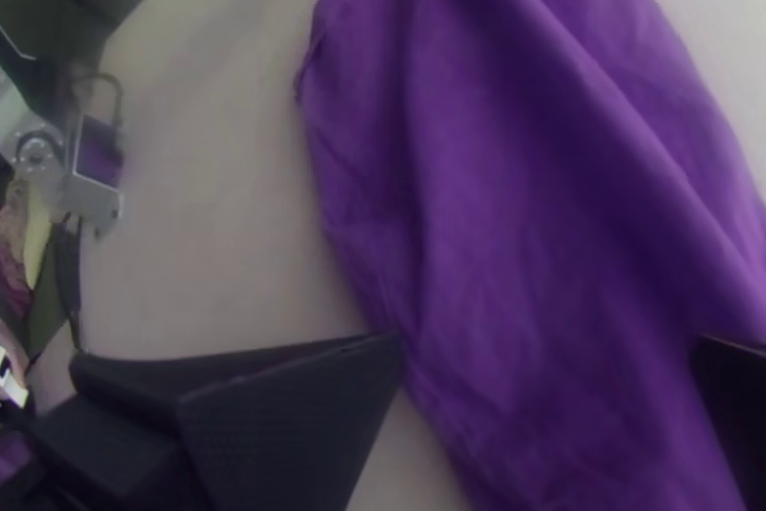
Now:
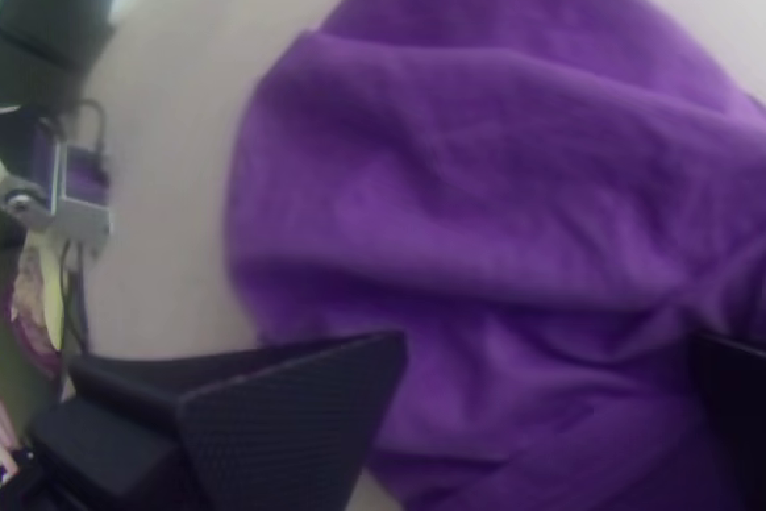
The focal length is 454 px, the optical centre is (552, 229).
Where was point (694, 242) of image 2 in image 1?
hidden
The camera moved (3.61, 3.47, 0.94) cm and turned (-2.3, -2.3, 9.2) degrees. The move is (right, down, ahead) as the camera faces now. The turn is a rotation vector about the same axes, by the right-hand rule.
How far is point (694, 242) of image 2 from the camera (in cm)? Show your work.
Same point in image 1: hidden, so can't triangulate
Depth by eye ≈ 9.8 cm
